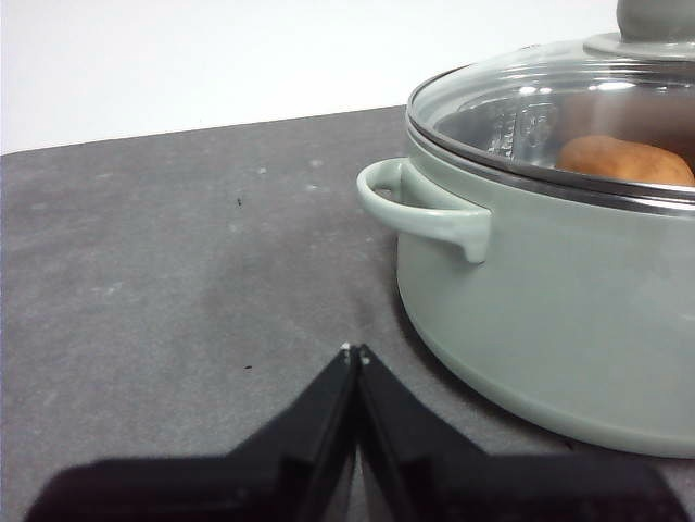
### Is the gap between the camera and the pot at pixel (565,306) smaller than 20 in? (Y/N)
Y

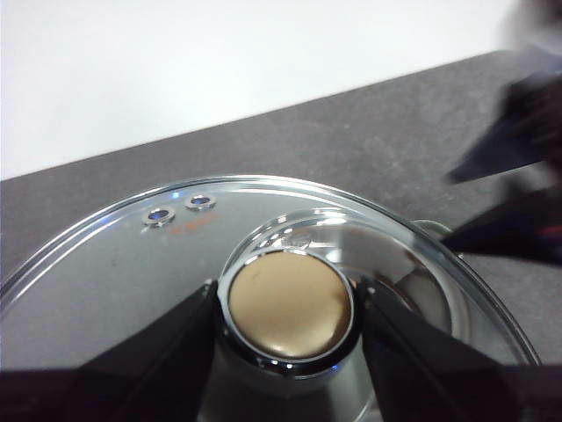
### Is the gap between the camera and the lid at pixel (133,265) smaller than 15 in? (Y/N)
Y

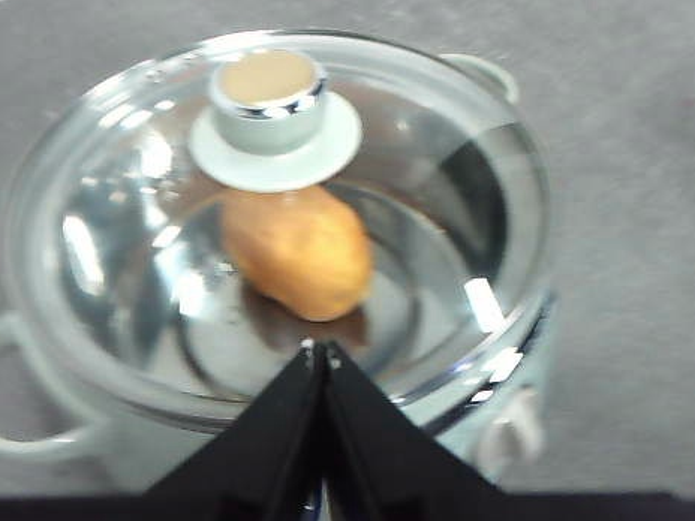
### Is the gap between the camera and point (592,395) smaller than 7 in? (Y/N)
N

